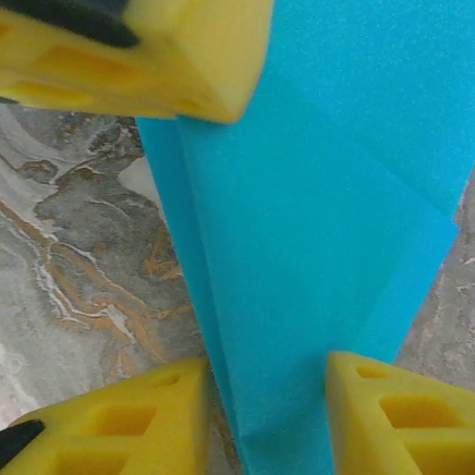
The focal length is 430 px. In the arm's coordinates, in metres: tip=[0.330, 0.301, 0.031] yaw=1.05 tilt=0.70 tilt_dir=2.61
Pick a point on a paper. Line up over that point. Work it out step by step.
Paper: at (329, 203)
Going straight down, the gripper lands at: (269, 373)
Gap right in the image: about 0.015 m
Gap up in the image: about 0.038 m
Image right, in the arm's axes = (cos(yaw), sin(yaw)) = (cos(1.05), sin(1.05)) = (0.498, 0.867)
Image up, in the arm's axes = (-sin(yaw), cos(yaw)) = (-0.867, 0.498)
Move = gap right * image right + gap up * image up = 0.015 * (0.498, 0.867) + 0.038 * (-0.867, 0.498) = (-0.025, 0.032) m
Goal = tip + move = (0.330, 0.301) + (-0.025, 0.032) = (0.305, 0.333) m
Distance to move = sqrt((-0.025)^2 + 0.032^2) = 0.041 m
Lined up before the move (within 0.02 m)? 0.041 >= 0.02, so no
